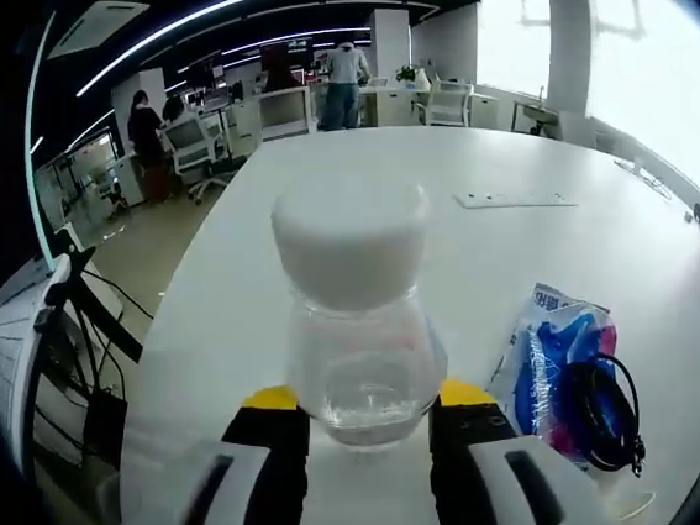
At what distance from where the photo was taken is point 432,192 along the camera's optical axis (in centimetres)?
41.9

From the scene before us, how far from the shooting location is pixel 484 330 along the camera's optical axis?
0.212 meters

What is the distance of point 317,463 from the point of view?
0.466 ft

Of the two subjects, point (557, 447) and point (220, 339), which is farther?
point (220, 339)

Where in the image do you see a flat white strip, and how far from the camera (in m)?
(510,200), 0.386 m

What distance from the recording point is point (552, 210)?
0.364m

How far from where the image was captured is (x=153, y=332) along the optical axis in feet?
0.786

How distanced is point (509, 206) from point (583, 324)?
28.4 cm

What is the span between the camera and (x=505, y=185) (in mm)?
434

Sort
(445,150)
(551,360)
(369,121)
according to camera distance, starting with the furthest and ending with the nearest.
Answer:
(369,121) → (445,150) → (551,360)

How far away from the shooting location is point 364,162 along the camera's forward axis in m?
0.549

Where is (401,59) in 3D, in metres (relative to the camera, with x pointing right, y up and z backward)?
(0.964, 4.183, -4.095)

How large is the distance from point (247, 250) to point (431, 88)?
9.554ft

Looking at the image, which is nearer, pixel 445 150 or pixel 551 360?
pixel 551 360

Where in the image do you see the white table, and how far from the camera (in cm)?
(374,152), 60.1 cm

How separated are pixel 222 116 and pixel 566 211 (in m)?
3.667

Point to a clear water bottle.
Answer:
(359, 340)

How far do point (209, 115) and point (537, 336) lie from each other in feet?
12.210

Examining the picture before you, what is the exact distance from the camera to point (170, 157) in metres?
2.241

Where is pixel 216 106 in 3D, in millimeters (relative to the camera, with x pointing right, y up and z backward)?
(-1683, 1916, -2496)
